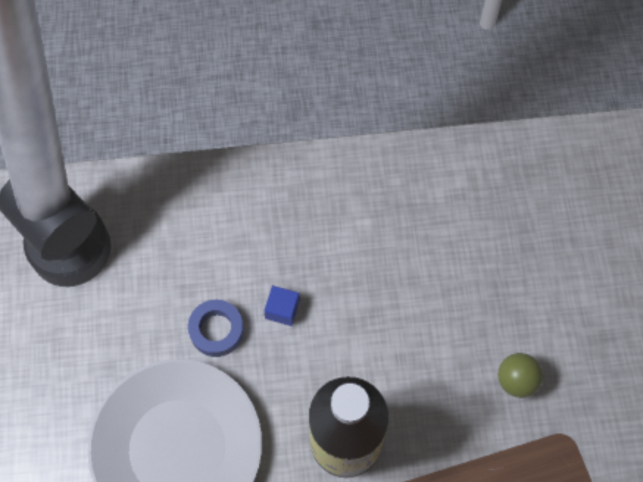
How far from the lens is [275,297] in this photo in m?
1.037

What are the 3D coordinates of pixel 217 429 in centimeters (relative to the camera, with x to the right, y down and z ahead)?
(-10.1, 18.2, 101.5)

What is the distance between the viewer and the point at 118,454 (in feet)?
3.287

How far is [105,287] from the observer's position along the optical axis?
1.070m

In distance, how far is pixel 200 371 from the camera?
1019mm

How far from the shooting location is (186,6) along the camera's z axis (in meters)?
1.907

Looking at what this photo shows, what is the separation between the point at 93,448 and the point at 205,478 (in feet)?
0.358

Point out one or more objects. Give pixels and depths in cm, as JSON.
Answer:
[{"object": "plate", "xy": [174, 447], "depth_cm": 100.9}, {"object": "block", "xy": [281, 306], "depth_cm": 103.3}, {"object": "bottle", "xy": [347, 426], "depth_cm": 86.3}]

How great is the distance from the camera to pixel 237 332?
1.034 meters

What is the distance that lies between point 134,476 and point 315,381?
0.195 metres

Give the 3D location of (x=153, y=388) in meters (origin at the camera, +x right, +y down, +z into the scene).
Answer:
(-0.163, 0.144, 1.021)

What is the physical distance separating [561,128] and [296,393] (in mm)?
403

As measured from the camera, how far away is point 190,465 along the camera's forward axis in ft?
3.291

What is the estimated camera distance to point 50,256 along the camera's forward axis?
0.980 m

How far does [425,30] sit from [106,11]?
0.585 m
